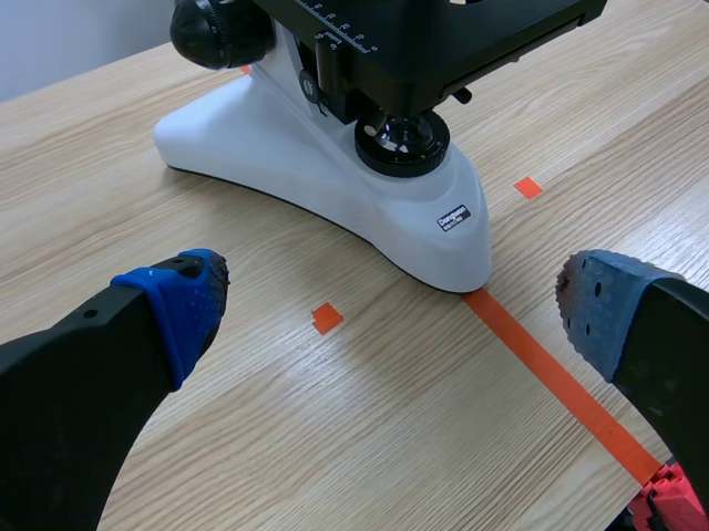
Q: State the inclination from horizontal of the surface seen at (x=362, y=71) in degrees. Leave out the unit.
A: 90
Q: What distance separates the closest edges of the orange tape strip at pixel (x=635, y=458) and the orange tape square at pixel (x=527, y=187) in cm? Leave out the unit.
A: 11
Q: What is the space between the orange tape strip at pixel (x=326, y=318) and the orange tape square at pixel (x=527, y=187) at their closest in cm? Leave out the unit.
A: 20
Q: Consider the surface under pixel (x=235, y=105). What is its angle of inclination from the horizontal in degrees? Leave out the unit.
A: 18
